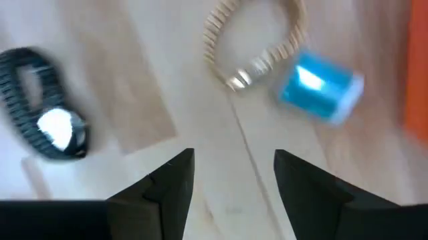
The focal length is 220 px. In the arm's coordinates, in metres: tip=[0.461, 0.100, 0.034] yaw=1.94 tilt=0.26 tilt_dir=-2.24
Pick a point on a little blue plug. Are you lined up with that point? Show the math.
Little blue plug: at (319, 79)
Going straight down, the gripper lands at: (238, 140)
Gap right in the image: about 0.043 m
Gap up in the image: about 0.039 m
Image right, in the arm's axes = (cos(yaw), sin(yaw)) = (cos(1.94), sin(1.94)) = (-0.361, 0.933)
Image up, in the arm's axes = (-sin(yaw), cos(yaw)) = (-0.933, -0.361)
Move = gap right * image right + gap up * image up = 0.043 * (-0.361, 0.933) + 0.039 * (-0.933, -0.361) = (-0.052, 0.026) m
Goal = tip + move = (0.461, 0.100) + (-0.052, 0.026) = (0.409, 0.126) m
Length of the move = sqrt((-0.052)^2 + 0.026^2) = 0.058 m
Lined up (within 0.02 m)? 0.058 >= 0.02, so no
